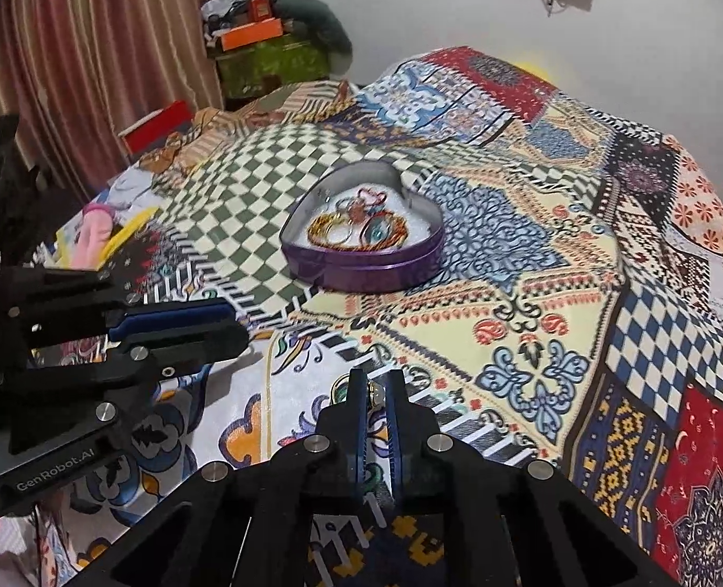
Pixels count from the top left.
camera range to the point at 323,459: 0.072 metres.
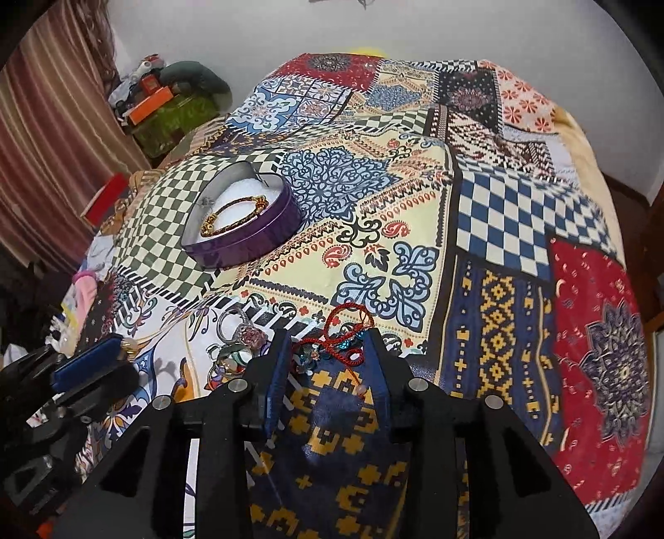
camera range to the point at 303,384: 0.110 metres.
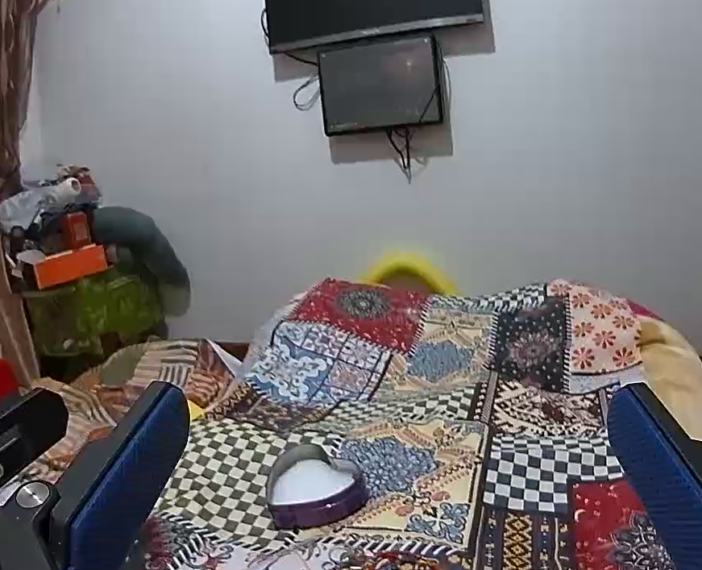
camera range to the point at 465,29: 1.406 metres.
